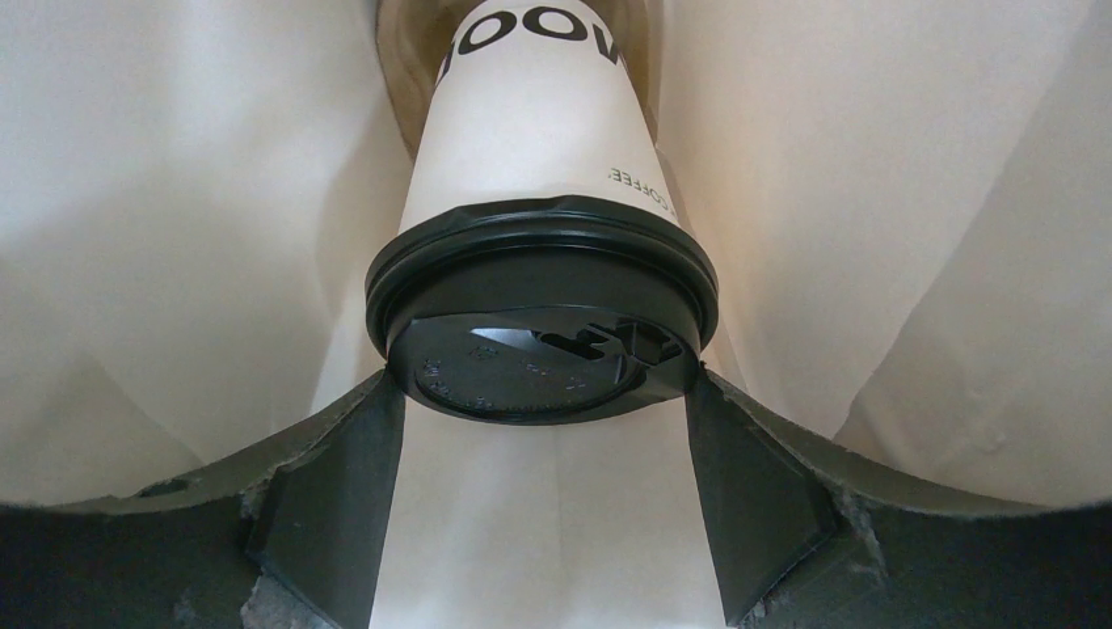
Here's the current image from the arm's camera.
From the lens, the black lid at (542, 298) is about 11 cm away.
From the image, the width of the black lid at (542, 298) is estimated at 8 cm.
